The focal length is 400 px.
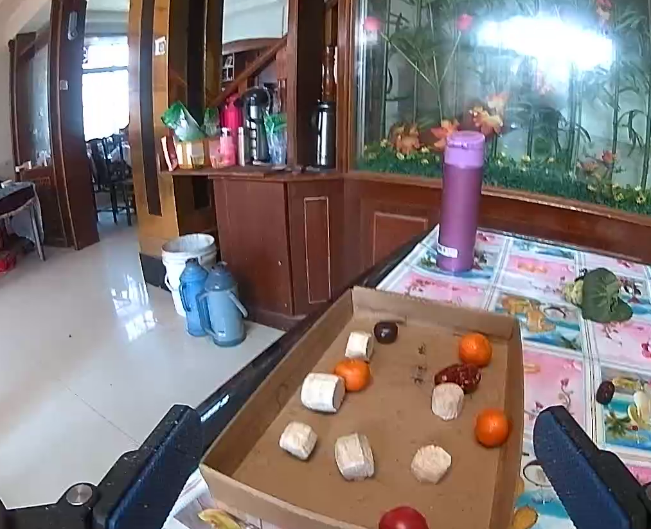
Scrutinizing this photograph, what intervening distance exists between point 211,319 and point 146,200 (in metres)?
0.961

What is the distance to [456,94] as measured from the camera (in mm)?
1350

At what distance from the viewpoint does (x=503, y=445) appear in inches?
10.70

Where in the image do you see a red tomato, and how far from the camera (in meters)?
[403,523], 0.199 meters

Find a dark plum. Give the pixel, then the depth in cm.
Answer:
(385, 331), 42.3 cm

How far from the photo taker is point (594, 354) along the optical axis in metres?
0.382

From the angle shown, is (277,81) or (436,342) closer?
(436,342)

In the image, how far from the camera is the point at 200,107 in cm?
205.9

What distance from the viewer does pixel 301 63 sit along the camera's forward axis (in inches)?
61.65

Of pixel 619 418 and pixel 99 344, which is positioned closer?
pixel 619 418

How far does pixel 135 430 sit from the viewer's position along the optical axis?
49.27 inches

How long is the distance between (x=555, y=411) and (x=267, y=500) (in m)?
0.186

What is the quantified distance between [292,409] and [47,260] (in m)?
3.616

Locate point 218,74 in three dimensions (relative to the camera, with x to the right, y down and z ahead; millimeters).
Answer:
(-648, -1113, 2070)

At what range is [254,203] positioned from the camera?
1.684 m

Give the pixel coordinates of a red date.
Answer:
(458, 376)

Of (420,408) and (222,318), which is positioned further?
(222,318)

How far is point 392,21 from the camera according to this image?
1.362 metres

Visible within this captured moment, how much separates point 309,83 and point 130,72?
1.181 metres

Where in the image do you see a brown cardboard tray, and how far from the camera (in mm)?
(256,425), 300 mm

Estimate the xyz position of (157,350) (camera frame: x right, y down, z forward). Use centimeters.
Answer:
(-81.0, 39.3, 173.2)
